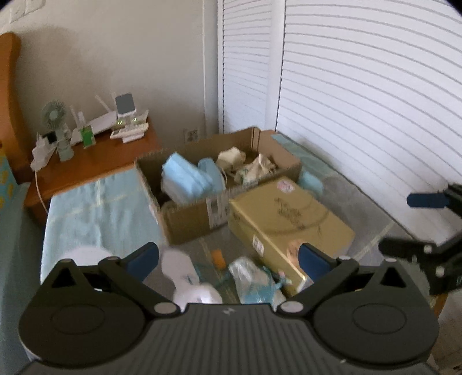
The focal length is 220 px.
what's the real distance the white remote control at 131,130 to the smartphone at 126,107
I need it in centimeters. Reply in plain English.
Straight-line distance, the white remote control at 131,130 to the smartphone at 126,107: 8.1 cm.
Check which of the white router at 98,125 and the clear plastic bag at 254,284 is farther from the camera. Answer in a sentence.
As for the white router at 98,125 and the clear plastic bag at 254,284, the farther away is the white router.
